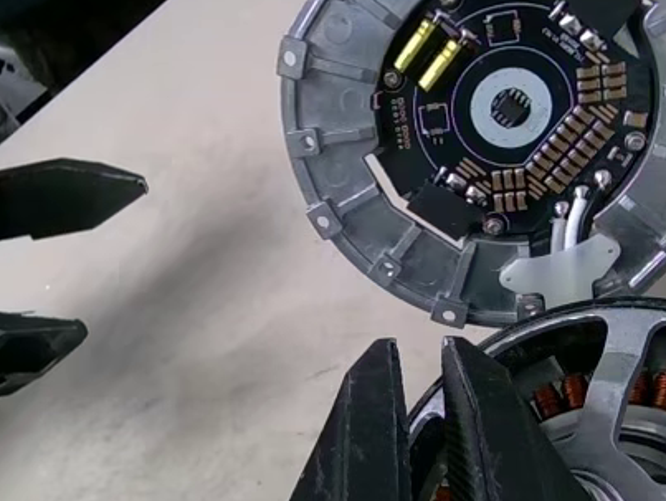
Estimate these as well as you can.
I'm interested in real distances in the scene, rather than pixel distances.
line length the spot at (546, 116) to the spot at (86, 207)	19.1 cm
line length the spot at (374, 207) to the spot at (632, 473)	6.9 cm
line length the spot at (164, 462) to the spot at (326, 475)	17.1 cm
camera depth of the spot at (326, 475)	6.9 cm
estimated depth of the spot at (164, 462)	22.3 cm
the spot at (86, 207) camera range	25.7 cm
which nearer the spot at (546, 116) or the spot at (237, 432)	the spot at (546, 116)
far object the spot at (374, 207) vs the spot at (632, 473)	the spot at (374, 207)
